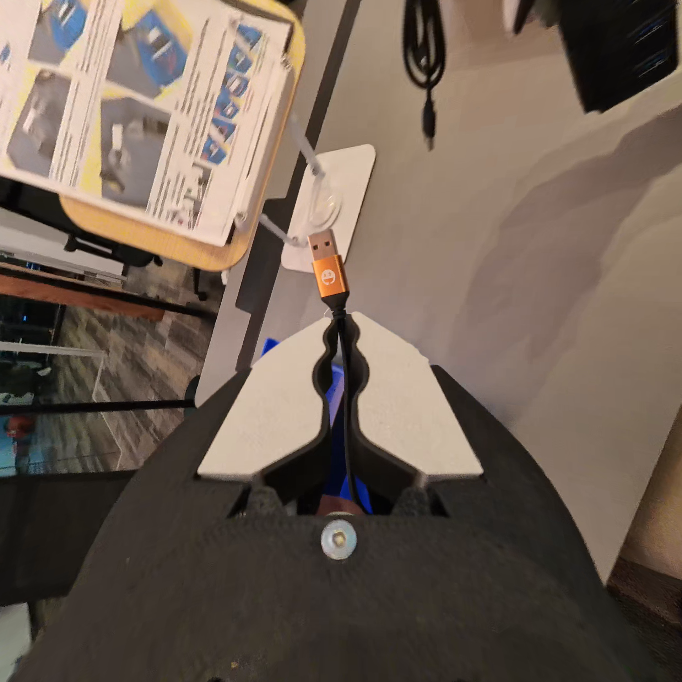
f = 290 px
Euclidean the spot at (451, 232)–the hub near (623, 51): 20.9 cm
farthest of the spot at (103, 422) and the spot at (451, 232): The spot at (103, 422)
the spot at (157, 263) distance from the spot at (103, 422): 256.4 cm
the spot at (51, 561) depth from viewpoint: 87.4 cm
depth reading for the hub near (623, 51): 17.4 cm
